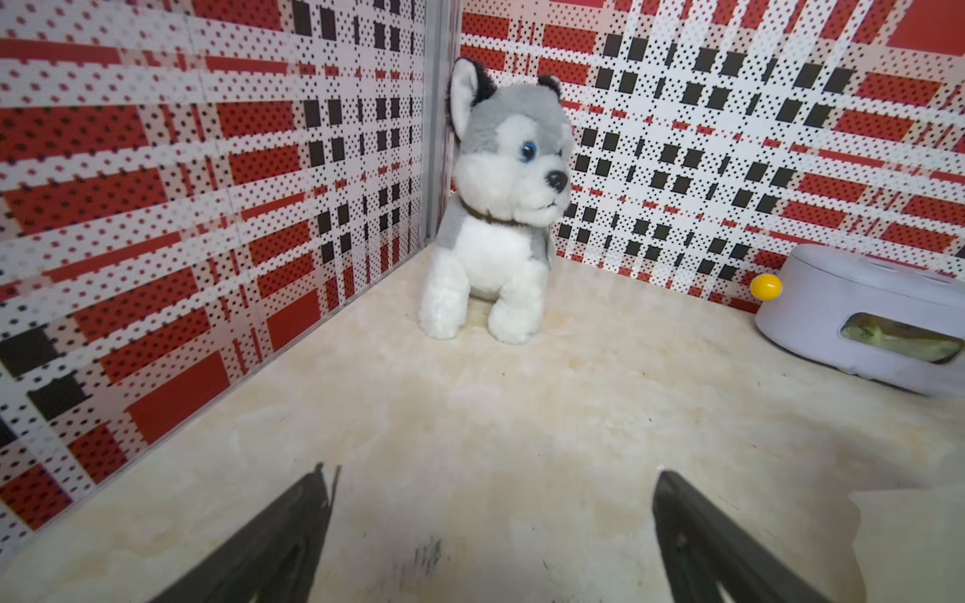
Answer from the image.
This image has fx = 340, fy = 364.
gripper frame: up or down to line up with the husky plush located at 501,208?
up
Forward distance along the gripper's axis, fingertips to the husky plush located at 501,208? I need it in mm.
220 millimetres
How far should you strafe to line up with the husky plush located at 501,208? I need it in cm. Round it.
1 centimetre right
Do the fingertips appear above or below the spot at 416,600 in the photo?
above
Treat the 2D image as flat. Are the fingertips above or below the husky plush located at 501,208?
below
